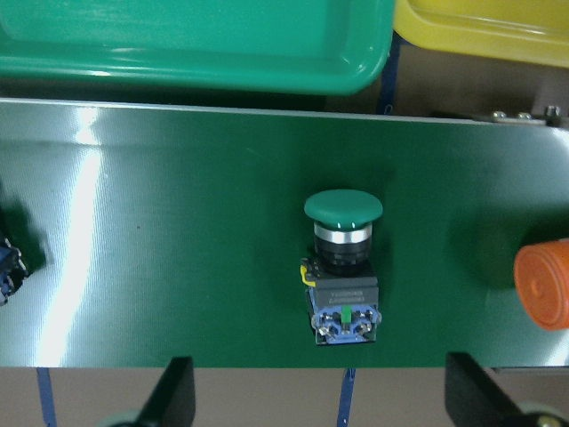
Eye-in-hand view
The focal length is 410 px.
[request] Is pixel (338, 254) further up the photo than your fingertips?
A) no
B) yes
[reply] B
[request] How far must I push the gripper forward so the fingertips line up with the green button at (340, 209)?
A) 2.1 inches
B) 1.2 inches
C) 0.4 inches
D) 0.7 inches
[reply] A
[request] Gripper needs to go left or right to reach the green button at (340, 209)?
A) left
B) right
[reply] B
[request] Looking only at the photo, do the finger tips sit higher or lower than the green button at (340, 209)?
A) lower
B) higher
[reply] A
